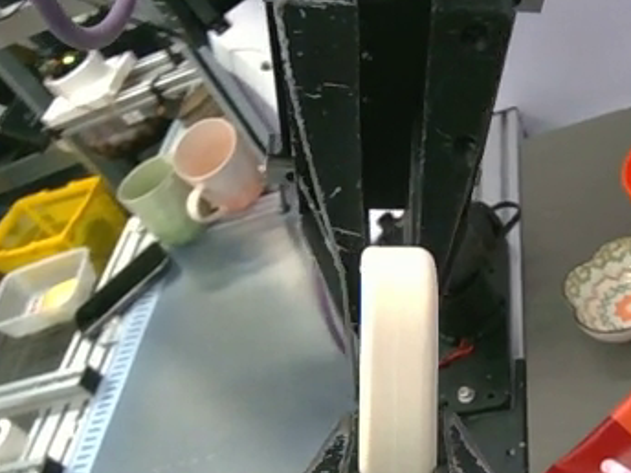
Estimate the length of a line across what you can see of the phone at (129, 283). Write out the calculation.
True size ≈ 14.4 cm
Edges: (78, 329), (165, 251)
Size in pixels = √((165 - 78)² + (329 - 251)²) = 117 px
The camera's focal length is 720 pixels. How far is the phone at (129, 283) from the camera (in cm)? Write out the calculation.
Distance = focal length · true size / size in pixels = 720 · 14.4 / 117 = 88.6 cm
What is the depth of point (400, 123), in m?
0.220
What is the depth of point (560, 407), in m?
0.563
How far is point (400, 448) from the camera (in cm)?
11.4
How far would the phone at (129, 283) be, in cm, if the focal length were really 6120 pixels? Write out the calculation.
Distance = focal length · true size / size in pixels = 6120 · 14.4 / 117 = 753.2 cm
